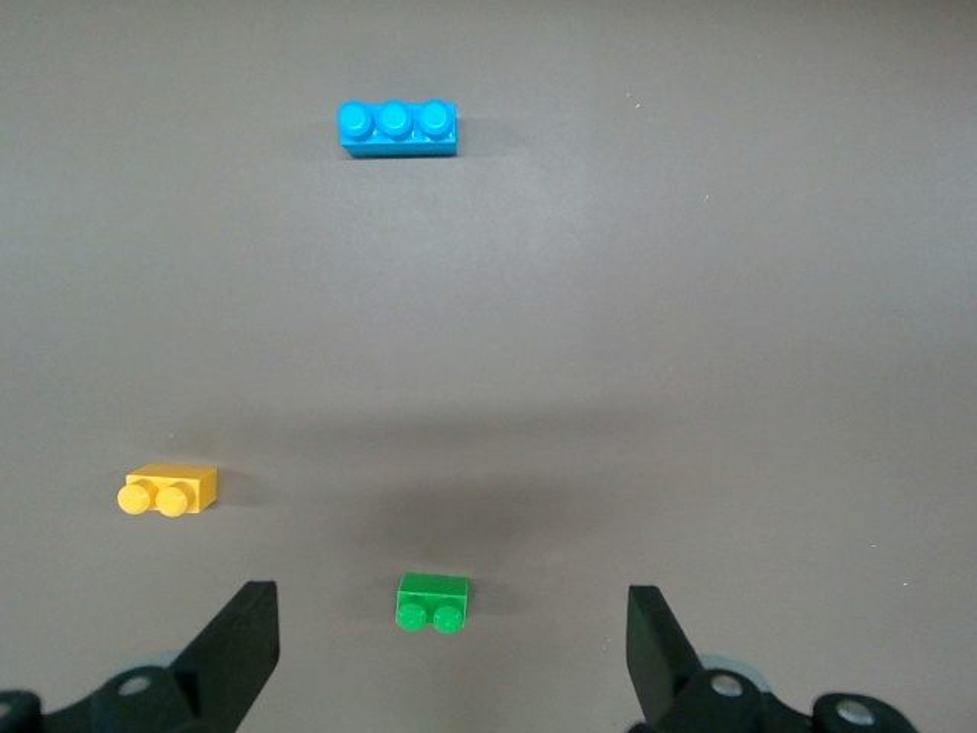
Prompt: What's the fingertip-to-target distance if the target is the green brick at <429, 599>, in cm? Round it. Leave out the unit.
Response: 39

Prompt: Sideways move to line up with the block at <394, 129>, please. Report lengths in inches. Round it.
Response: left by 3

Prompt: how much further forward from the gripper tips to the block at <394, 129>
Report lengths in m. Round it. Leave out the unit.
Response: 0.32

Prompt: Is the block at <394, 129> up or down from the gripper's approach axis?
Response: up

